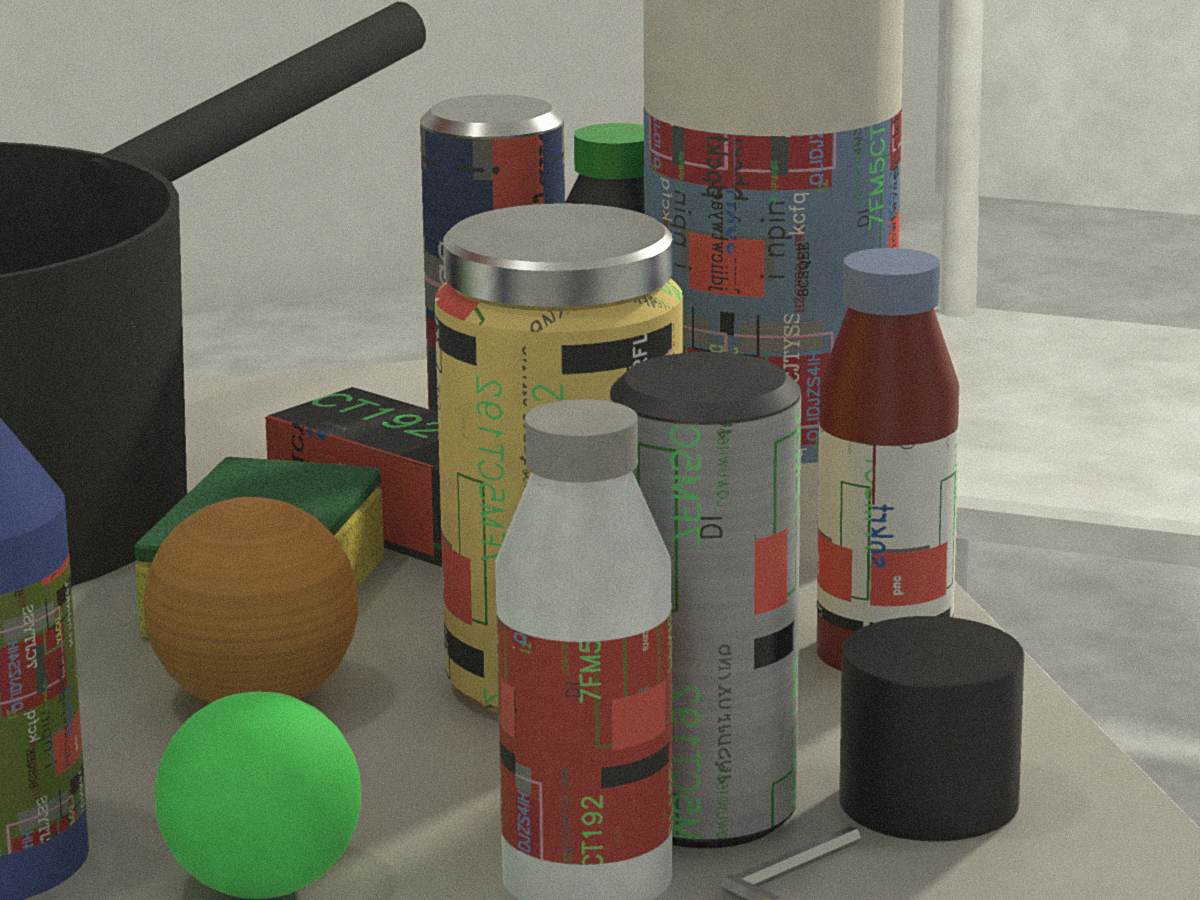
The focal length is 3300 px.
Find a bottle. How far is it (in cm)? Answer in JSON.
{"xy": [886, 452], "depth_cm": 102.7}
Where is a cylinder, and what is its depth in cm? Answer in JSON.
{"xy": [931, 727], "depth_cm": 93.0}
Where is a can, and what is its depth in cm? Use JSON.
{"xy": [726, 582], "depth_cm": 90.9}
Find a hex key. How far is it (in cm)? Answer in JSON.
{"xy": [786, 865], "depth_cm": 92.2}
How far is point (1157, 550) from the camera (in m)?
2.11
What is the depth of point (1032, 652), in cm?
307.6
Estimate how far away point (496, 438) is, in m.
0.99
